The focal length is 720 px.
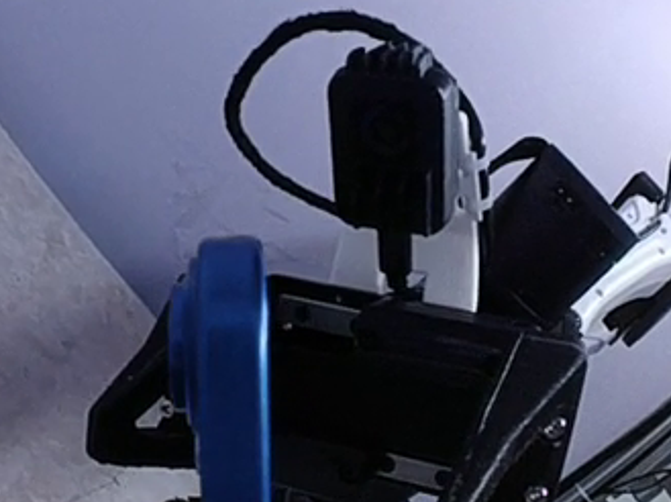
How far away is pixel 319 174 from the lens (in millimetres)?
767

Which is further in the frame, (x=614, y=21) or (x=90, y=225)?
(x=90, y=225)

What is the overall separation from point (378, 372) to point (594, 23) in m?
0.620

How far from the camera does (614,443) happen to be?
0.774 meters

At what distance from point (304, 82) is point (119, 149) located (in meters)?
0.224

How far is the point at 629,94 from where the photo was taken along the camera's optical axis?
28.23 inches

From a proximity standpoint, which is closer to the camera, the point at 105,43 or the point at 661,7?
the point at 661,7

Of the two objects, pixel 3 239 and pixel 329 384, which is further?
pixel 3 239

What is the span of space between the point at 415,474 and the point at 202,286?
16.0 cm

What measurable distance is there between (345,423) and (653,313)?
394mm

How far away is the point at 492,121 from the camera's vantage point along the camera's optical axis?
73.6cm

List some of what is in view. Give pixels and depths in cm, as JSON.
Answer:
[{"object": "phone", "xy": [233, 417], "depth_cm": 7.3}]

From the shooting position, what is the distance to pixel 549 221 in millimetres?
278

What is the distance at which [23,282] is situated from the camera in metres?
0.559

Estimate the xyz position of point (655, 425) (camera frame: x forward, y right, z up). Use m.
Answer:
(0.753, 0.365, -0.201)

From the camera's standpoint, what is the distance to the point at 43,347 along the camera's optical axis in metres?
0.521

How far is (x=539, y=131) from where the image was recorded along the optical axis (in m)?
0.733

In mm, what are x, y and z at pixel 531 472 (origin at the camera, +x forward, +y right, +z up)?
(188, 54, -61)
